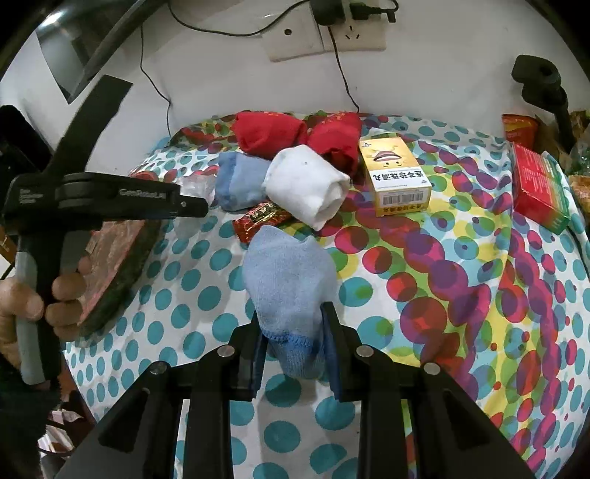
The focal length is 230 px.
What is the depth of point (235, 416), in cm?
12.4
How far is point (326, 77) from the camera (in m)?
0.26
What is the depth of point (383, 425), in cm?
4.3
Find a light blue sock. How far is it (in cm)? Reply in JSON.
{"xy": [288, 280], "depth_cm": 10.5}
